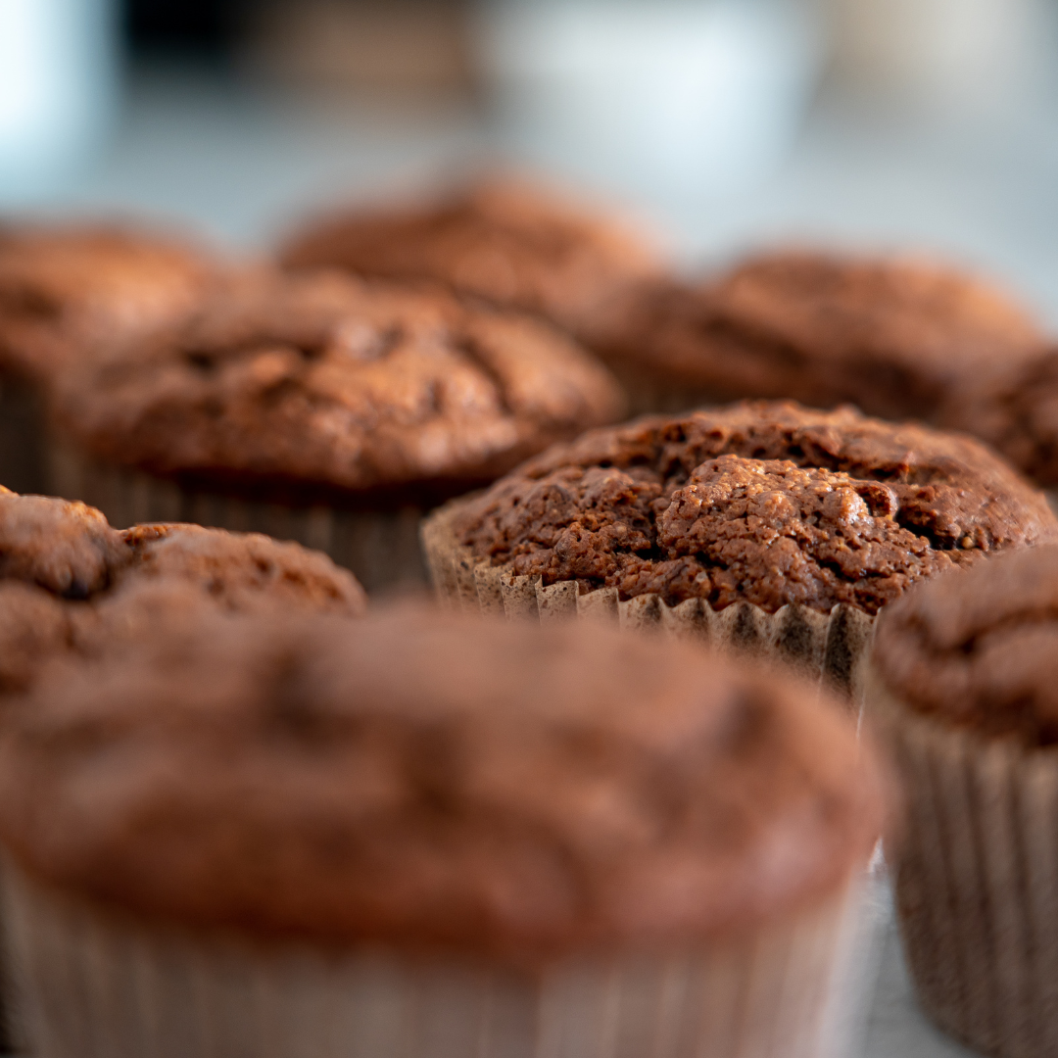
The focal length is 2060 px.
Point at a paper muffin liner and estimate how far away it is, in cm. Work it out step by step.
Pixel: (645, 611)
Edge pixels: (428, 564), (867, 652)
Size in the image = √((867 - 428)² + (652 - 564)²) = 448 px
Physical size ≈ 4.6 cm
Distance = focal length · physical size / size in the image = 2060 · 4.6 / 448 = 21.2 cm
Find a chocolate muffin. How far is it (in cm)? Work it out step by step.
Pixel: (321, 415)
Edge pixels: (60, 437), (618, 391)
Size in the image = √((618 - 60)² + (437 - 391)²) = 560 px
Physical size ≈ 7.1 cm
Distance = focal length · physical size / size in the image = 2060 · 7.1 / 560 = 26.1 cm
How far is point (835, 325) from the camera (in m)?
0.295
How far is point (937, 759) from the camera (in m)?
0.187
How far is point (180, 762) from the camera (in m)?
0.163
